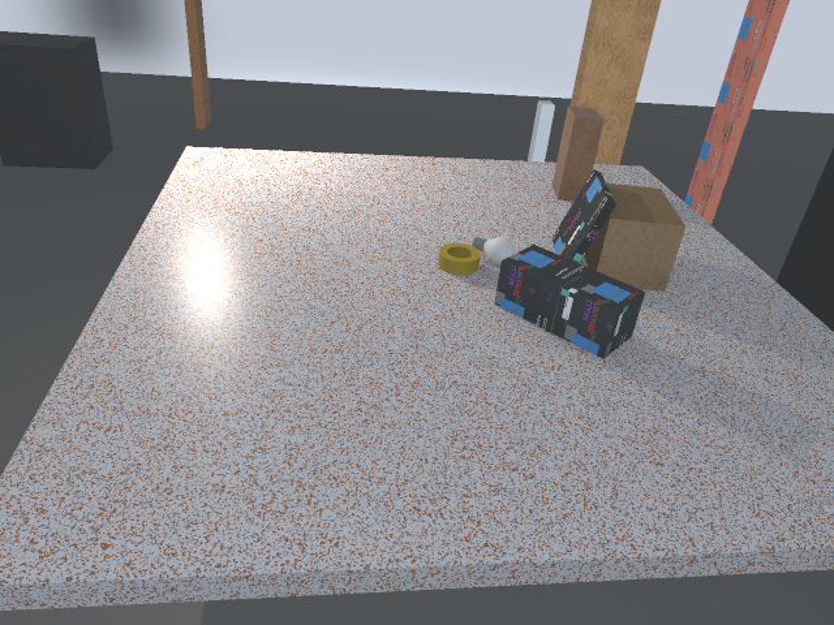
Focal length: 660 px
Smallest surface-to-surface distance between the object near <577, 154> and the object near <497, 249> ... 24.8 cm
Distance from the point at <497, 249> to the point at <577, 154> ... 29.3 cm
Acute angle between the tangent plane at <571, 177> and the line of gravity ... 0 deg
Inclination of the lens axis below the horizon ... 32 deg
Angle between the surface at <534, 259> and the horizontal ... 0 deg
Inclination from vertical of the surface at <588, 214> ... 19 deg
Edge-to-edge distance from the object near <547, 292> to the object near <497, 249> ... 4.4 cm
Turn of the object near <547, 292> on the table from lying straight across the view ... 42 deg
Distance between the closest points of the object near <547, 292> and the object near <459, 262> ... 6.2 cm
